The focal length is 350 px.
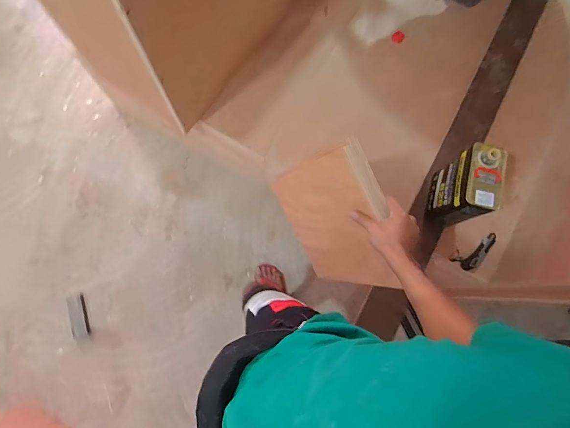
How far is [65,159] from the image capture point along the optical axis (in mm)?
1520

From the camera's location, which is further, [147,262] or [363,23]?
[147,262]

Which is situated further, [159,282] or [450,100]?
[159,282]

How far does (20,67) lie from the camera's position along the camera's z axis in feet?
5.17

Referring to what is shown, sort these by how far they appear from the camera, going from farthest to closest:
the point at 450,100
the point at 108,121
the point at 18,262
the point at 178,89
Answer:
the point at 108,121 > the point at 18,262 > the point at 450,100 > the point at 178,89

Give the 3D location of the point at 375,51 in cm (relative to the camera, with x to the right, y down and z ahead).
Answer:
(31.6, -56.7, 125.3)

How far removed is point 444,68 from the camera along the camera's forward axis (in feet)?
4.06

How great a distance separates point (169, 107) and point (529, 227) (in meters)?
1.17

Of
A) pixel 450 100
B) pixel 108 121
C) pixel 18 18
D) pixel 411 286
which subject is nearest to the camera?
pixel 411 286

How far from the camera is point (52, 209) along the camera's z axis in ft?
4.85

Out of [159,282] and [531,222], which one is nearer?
[531,222]

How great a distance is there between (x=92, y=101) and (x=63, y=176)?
0.39m

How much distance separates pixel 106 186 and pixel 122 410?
907 millimetres

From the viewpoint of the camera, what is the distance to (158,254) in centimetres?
149.0

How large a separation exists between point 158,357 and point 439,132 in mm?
1340

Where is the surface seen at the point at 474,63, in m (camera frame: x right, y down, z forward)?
(0.654, -0.519, 1.248)

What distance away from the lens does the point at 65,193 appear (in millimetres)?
1492

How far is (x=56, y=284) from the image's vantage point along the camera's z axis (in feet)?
4.68

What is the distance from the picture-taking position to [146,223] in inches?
59.63

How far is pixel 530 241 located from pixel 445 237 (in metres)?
0.27

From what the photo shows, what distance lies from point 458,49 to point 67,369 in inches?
73.46

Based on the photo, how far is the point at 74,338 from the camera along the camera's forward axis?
1.37 meters

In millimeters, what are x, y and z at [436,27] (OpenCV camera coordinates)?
(532, -654, 1265)
